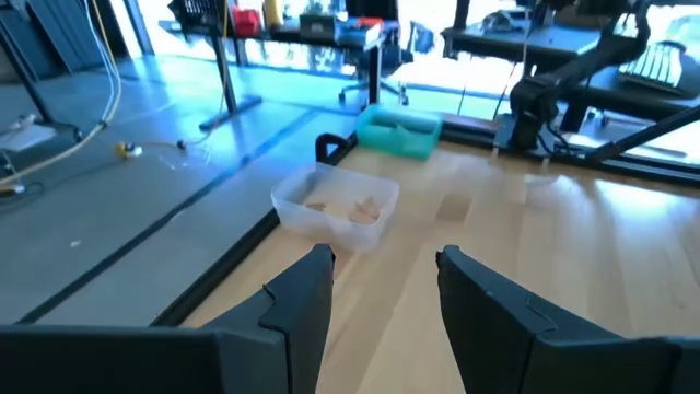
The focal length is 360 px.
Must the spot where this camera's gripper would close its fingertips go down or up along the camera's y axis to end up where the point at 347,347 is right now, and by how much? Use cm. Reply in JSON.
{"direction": "down", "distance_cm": 16.0}

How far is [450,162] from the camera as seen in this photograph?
795mm

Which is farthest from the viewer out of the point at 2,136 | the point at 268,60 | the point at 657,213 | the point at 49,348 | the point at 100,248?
the point at 268,60

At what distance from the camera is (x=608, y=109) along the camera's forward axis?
940 mm

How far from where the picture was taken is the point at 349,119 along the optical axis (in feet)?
10.435

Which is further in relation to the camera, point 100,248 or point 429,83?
point 429,83

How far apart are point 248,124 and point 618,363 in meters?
3.348

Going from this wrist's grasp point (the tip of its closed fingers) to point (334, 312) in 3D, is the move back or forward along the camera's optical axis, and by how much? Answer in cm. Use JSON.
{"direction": "forward", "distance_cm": 36.7}

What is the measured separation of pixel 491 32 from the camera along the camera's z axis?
46.71 inches

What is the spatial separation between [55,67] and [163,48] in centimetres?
128.2

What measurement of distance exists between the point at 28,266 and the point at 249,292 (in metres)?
1.956

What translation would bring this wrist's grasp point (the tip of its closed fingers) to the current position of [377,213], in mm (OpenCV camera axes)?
(33, 3, 514)

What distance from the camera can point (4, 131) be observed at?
270.4cm

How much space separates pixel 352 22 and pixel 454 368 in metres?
2.214

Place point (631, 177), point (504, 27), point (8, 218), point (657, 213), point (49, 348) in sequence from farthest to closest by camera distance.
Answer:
point (8, 218) > point (504, 27) > point (631, 177) > point (657, 213) > point (49, 348)

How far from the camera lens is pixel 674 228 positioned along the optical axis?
60.2 centimetres

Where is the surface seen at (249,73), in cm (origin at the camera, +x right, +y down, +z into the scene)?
(-127.3, -156.8, 435.3)

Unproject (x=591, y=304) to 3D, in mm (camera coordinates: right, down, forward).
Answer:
(324, 141, 477)

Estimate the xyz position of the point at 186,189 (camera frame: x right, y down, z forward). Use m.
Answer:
(-1.096, -0.074, 2.322)

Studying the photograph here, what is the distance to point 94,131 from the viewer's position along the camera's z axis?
3072 mm

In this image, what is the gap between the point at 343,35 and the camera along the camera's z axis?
6.794ft

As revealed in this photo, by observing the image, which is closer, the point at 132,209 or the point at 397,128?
the point at 397,128

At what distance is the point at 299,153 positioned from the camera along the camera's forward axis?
2701 mm

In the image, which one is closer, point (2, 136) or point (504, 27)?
point (504, 27)

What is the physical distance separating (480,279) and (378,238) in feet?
1.648

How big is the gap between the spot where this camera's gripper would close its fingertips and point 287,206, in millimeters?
460

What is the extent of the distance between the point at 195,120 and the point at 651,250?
341.3 centimetres
